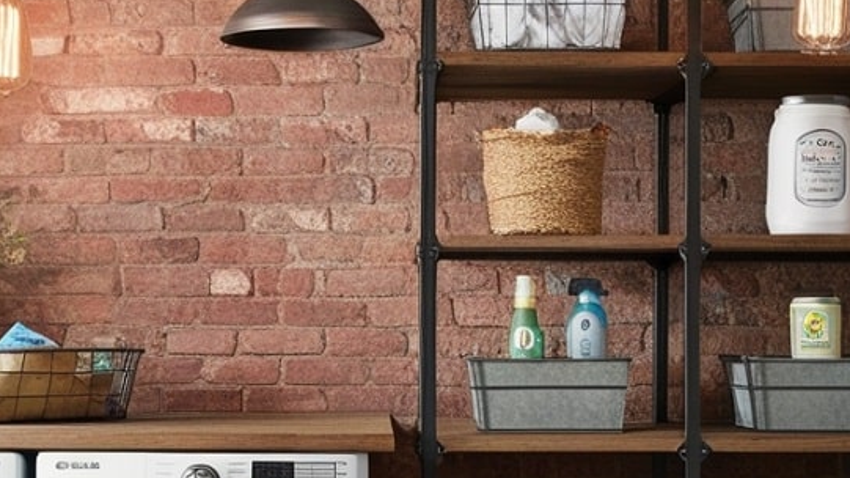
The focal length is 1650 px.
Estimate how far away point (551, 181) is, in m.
3.398
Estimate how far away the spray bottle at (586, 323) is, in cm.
349.2
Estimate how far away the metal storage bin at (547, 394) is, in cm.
340.6
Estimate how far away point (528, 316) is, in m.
3.479
